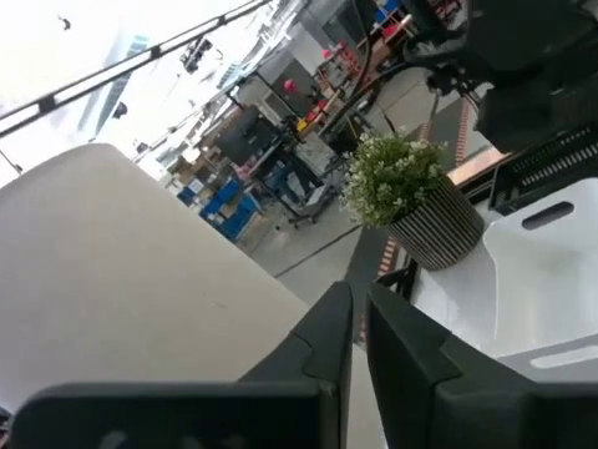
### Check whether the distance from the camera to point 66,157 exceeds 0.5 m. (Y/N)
N

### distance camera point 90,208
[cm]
20.9 cm, roughly.

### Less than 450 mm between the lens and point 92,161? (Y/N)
Y

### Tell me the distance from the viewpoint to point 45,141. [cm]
The depth is 365.5 cm.

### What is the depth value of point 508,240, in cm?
46.3 cm.

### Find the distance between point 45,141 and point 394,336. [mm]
About 4293 mm.

